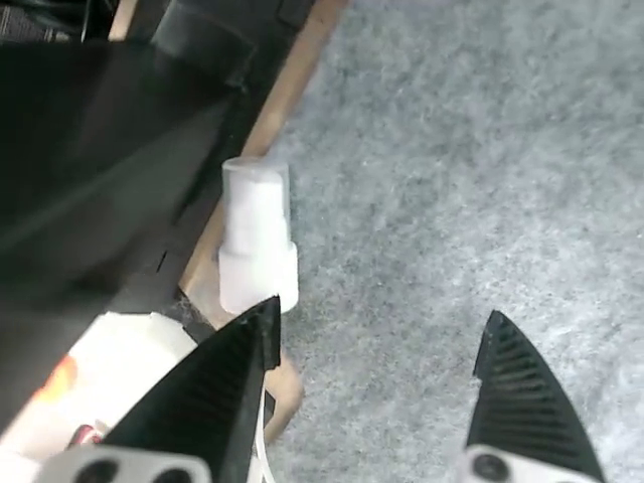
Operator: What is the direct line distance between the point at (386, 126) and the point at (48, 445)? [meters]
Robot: roughly 0.139 meters
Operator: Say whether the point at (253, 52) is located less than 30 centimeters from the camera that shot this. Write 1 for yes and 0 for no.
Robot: 1
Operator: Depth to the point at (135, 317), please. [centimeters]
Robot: 14.7 centimeters or so.
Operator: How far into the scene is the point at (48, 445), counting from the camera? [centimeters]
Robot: Its depth is about 13.8 centimeters.
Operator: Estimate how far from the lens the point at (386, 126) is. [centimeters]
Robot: I'd say 12.9 centimeters.
